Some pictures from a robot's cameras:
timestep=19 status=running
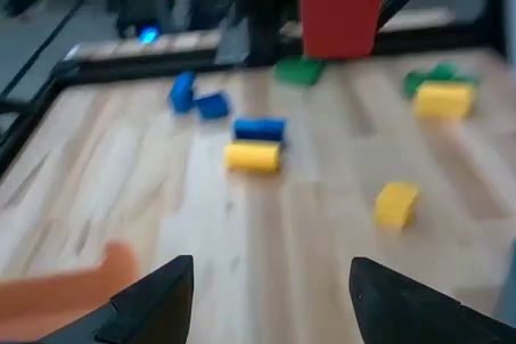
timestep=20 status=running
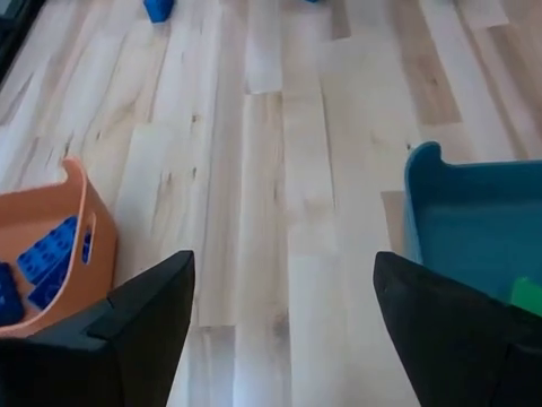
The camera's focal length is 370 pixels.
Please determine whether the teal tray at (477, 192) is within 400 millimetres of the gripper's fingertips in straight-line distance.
Yes.
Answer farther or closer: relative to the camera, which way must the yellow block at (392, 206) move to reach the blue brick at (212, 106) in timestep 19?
Farther.
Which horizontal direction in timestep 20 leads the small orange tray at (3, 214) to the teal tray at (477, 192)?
Right.
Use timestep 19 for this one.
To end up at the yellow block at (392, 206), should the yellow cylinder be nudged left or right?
Right.
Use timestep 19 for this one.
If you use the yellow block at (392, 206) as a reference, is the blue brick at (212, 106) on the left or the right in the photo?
Left.
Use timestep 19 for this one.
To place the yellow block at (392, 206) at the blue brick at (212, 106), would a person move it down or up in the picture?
Up.
